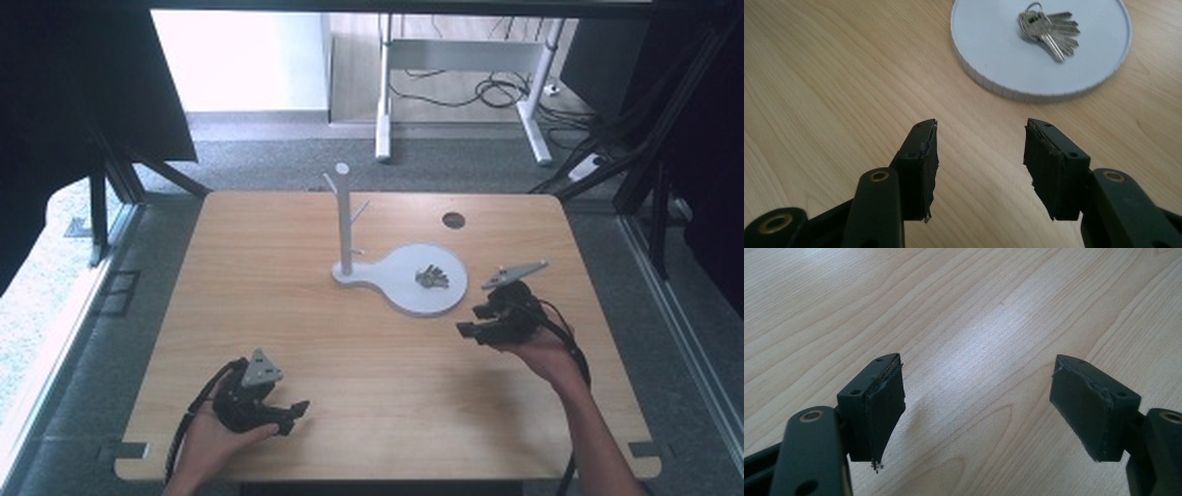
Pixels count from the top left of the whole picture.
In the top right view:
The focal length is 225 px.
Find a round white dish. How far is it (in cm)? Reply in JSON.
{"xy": [987, 46], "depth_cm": 20.9}
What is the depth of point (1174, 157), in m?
0.17
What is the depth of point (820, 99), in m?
0.21
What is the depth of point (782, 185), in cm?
18.5
